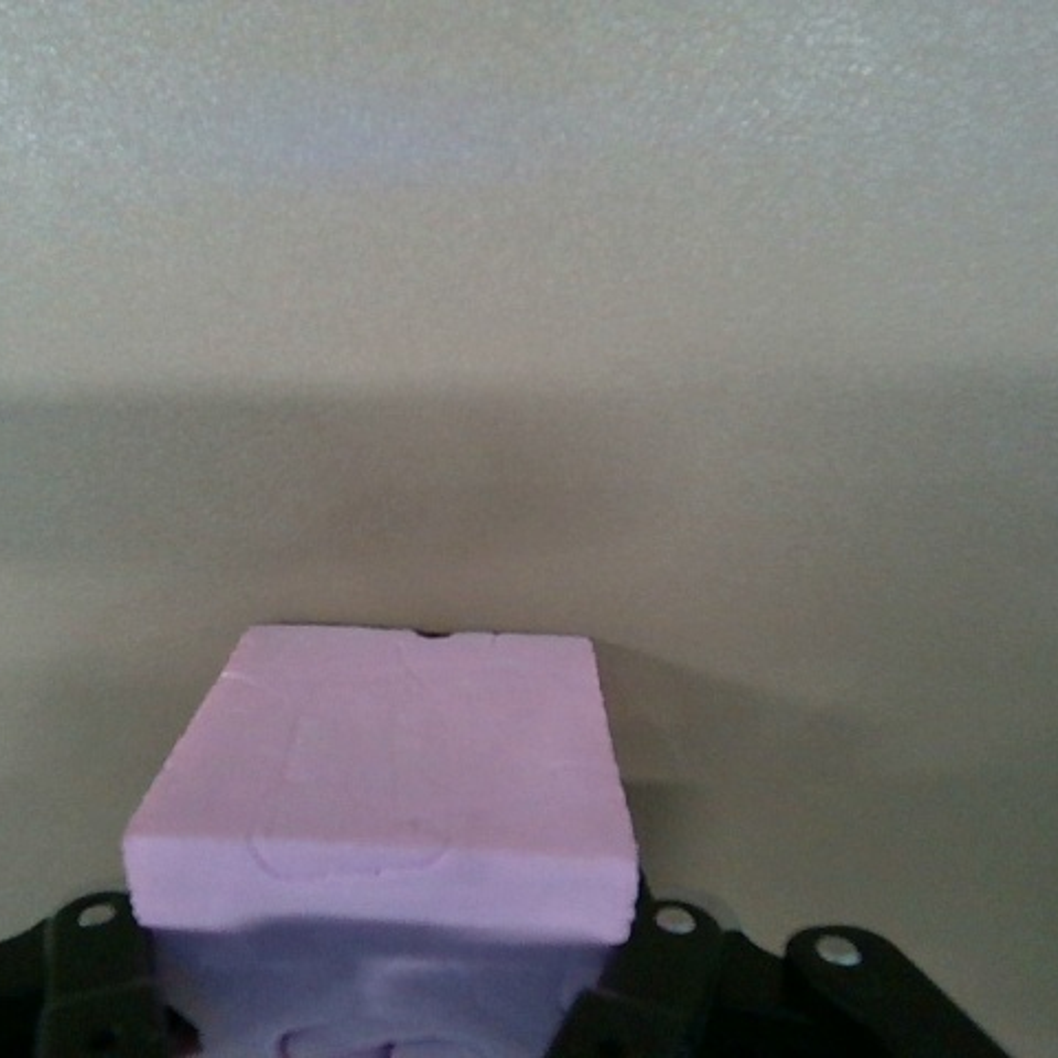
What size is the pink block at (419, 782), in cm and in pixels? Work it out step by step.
Real span ~ 6.2 cm
Opposite edges: (157, 775), (619, 789)
Span in pixels = sqrt((619 - 157)**2 + (789 - 775)**2) = 462 px
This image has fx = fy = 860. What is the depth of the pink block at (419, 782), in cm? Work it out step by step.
Depth = focal length * real span / span in pixels = 860 * 6.2 / 462 = 11.5 cm
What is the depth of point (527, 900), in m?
0.104
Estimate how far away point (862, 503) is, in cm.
13.8
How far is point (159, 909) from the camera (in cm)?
10.6
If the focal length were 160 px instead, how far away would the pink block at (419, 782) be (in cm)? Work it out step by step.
Depth = focal length * real span / span in pixels = 160 * 6.2 / 462 = 2.1 cm
